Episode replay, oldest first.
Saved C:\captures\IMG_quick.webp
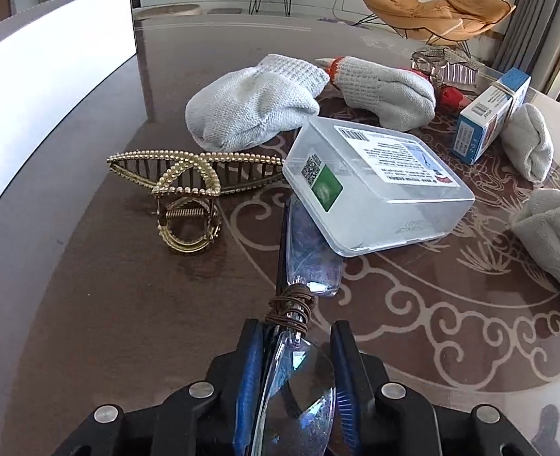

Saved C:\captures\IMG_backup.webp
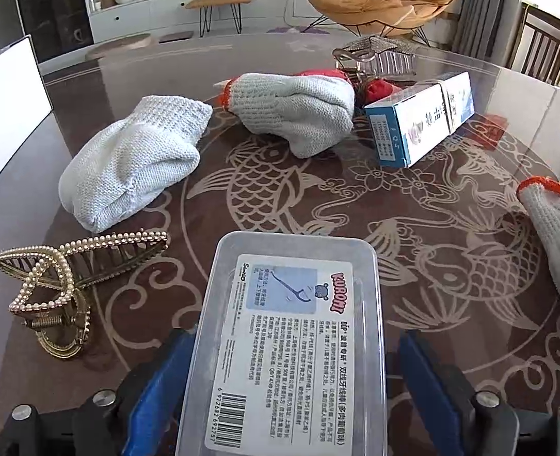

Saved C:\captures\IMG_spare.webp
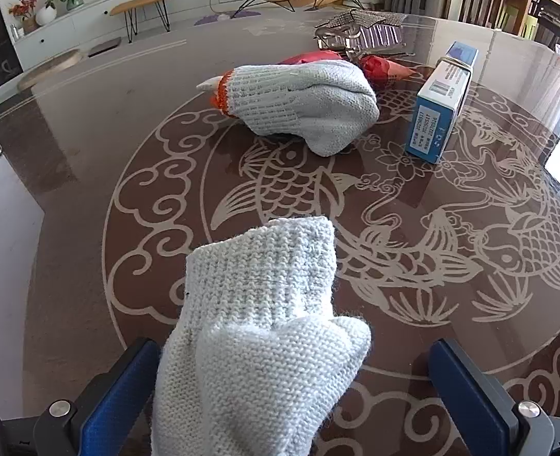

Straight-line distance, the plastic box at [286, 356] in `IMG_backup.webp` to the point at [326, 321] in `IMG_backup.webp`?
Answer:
Around 1.7 centimetres.
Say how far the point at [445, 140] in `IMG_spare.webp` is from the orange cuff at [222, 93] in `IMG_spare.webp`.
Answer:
~12.6 centimetres
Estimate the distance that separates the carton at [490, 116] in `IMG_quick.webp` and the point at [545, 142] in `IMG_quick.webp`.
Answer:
I get 6.2 centimetres.
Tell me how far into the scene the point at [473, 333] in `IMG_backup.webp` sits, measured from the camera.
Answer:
I'd say 12.0 centimetres.
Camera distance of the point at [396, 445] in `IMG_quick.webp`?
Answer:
5.6 centimetres.
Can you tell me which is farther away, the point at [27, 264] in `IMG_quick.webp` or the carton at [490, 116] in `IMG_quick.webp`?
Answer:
My answer is the carton at [490, 116] in `IMG_quick.webp`.
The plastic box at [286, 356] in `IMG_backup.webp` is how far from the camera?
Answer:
That's 8.6 centimetres.
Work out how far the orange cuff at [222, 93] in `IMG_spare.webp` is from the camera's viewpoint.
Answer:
Estimated at 16.4 centimetres.
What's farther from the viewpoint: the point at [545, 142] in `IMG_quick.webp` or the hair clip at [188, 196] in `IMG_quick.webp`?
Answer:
The point at [545, 142] in `IMG_quick.webp` is the farther one.
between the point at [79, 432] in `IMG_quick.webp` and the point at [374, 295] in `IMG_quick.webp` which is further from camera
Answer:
The point at [374, 295] in `IMG_quick.webp`, by depth.
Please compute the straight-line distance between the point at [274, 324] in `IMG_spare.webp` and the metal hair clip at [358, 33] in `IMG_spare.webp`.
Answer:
Around 22.9 centimetres.
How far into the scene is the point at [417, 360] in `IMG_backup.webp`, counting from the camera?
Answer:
Close to 8.8 centimetres.
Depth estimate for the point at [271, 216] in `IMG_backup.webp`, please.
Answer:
The depth is 16.7 centimetres.
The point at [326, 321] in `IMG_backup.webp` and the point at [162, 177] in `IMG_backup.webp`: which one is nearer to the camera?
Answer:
Going with the point at [326, 321] in `IMG_backup.webp`.
